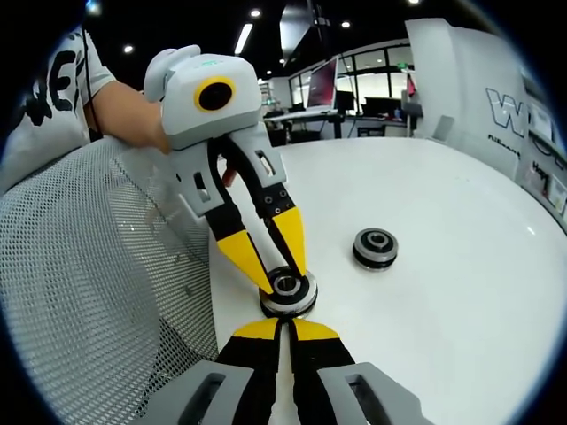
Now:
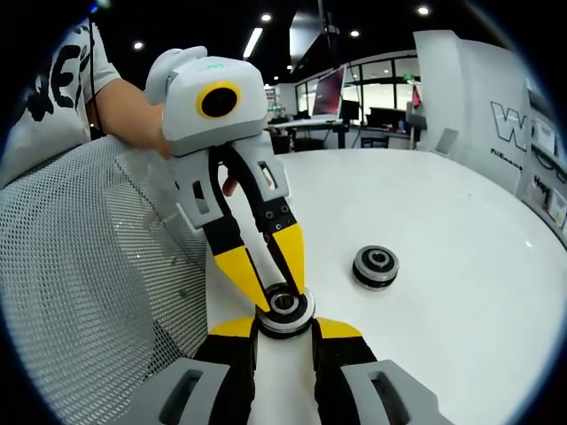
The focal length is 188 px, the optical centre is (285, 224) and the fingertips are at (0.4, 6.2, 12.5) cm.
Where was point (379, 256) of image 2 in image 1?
[378, 237]
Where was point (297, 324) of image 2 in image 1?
[299, 305]
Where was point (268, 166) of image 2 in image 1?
[266, 154]
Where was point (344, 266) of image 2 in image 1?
[344, 248]
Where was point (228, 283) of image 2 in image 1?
[231, 267]
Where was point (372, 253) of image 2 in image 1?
[371, 235]
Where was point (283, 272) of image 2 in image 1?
[285, 255]
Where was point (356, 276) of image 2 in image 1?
[356, 258]
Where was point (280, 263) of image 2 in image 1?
[281, 246]
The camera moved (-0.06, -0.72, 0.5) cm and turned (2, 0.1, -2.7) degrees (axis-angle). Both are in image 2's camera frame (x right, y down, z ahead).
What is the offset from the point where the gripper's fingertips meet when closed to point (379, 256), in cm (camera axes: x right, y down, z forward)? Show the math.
Same point in image 1: (378, 237)
Lens distortion: small
Corrected for the turn = (378, 237) rotated by (-2, -0.1, 2.7) degrees = (377, 248)
Disparity in y = 248 - 256 = -8 px, too small to triangulate
Depth: about 15.1 cm
Right of the camera: about 8.4 cm
Down from the camera: about 2.8 cm
From the fingertips = (right, down, depth) - fingertips = (8.4, 2.8, 15.1) - (0.4, 6.2, 12.5) = (8.0, -3.4, 2.6) cm
Between the fingers? no
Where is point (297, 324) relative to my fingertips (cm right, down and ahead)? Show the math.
Same point in image 1: (299, 305)
Lens distortion: too large to triangulate
Depth: about 10.8 cm
Right of the camera: about 0.8 cm
Down from the camera: about 6.4 cm
From the fingertips = (right, down, depth) - fingertips = (0.8, 6.4, 10.8) - (0.4, 6.2, 12.5) = (0.4, 0.2, -1.7) cm
Between the fingers? yes
